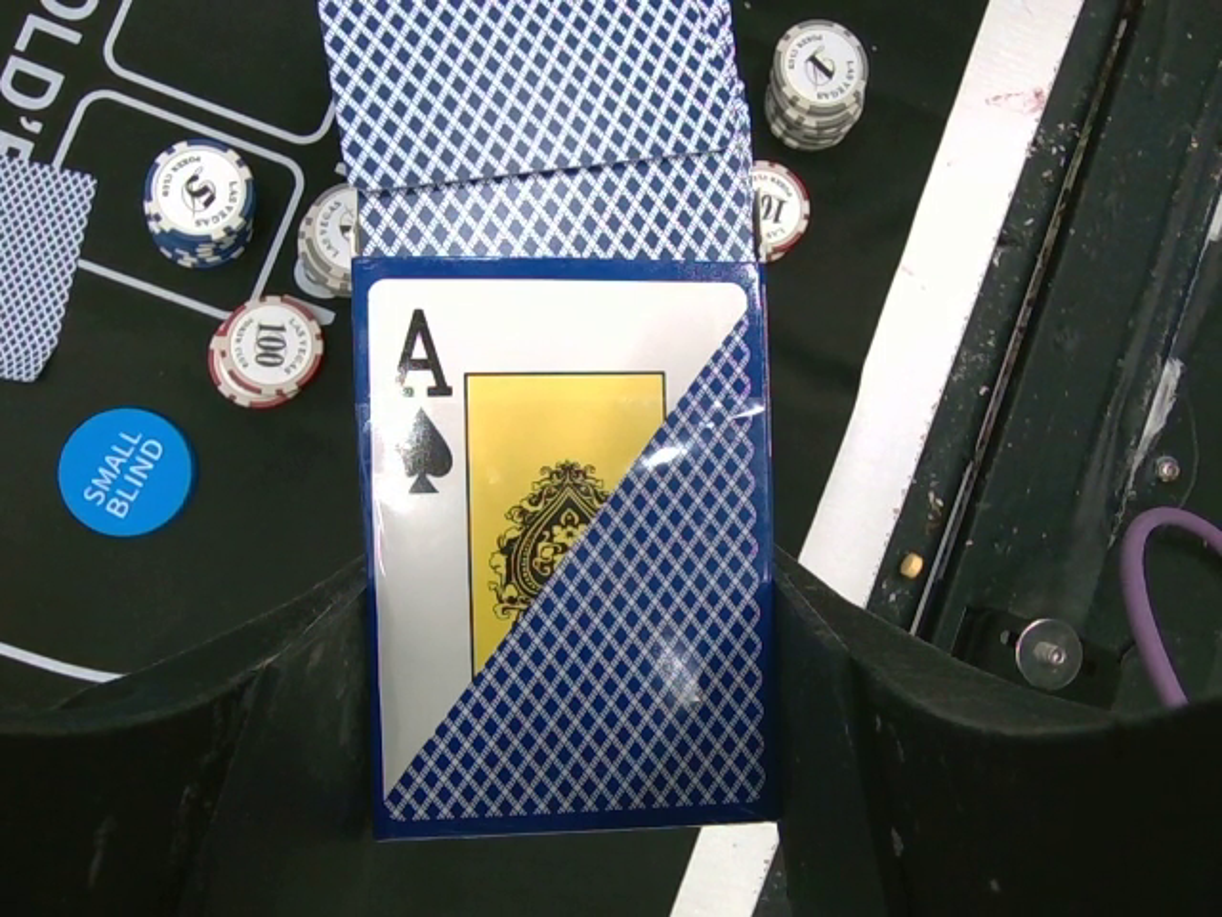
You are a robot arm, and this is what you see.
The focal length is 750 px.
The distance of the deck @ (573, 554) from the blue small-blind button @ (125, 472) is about 10.1 inches.
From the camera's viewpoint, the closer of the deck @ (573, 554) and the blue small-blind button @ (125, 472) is the deck.
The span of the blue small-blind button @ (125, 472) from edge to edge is 2.1 inches.
